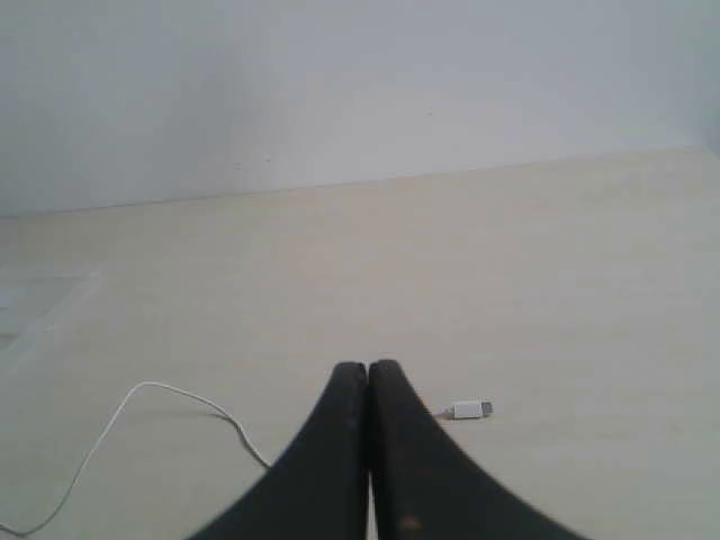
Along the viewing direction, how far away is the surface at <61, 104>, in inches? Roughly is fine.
27 in.
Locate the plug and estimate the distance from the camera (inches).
<471, 408>, 14 in
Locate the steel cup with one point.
There isn't a steel cup in this view.
